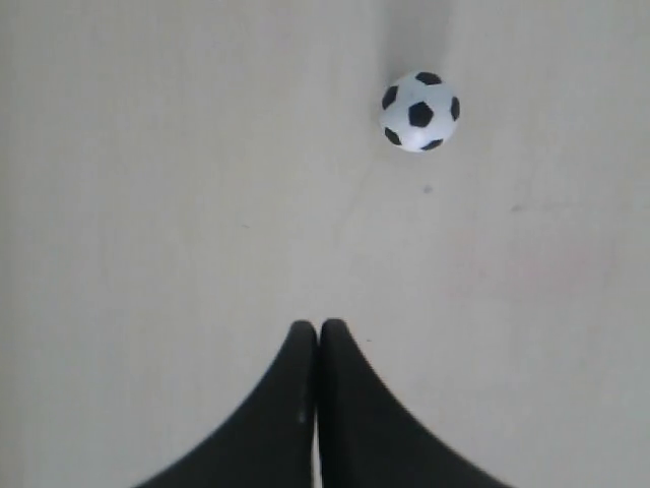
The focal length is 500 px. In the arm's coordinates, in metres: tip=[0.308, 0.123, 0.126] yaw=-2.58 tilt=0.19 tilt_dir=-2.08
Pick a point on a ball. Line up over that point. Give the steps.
Ball: pixel (419, 111)
Spot straight below the gripper: (274, 219)
Error right in the image ~ 0.057 m
Error up in the image ~ 0.054 m
Image right, in the arm's axes = (cos(yaw), sin(yaw)) = (cos(-2.58), sin(-2.58)) = (-0.846, -0.533)
Image up, in the arm's axes = (-sin(yaw), cos(yaw)) = (0.533, -0.846)
Move = error right * image right + error up * image up = 0.057 * (-0.846, -0.533) + 0.054 * (0.533, -0.846) = (-0.019, -0.076) m
New position = tip + move = (0.308, 0.123) + (-0.019, -0.076) = (0.289, 0.047) m
Distance to move = sqrt((-0.019)**2 + (-0.076)**2) = 0.078 m
Lined up to begin with (within 0.02 m)? 0.078 >= 0.02, so no
